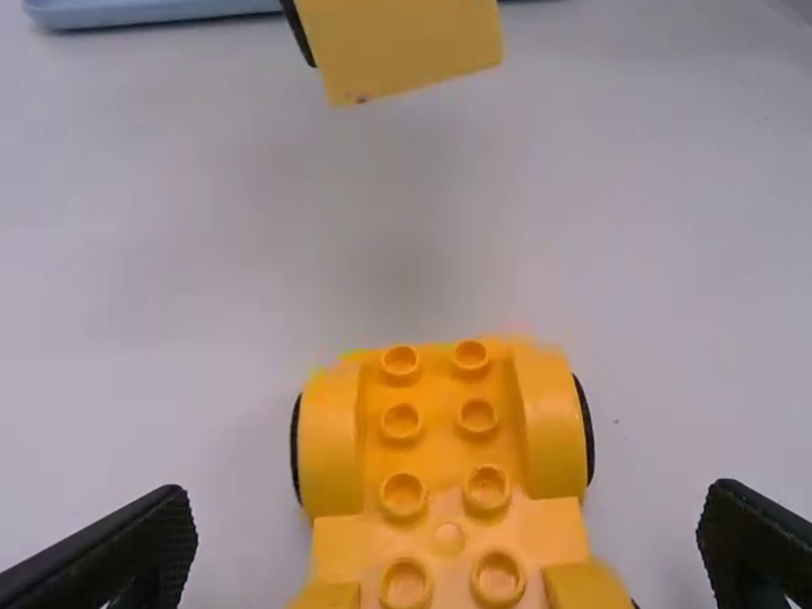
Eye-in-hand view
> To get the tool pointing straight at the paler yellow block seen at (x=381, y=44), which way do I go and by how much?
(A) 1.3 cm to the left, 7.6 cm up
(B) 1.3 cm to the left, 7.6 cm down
(A)
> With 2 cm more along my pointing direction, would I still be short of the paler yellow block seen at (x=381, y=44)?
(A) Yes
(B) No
(A)
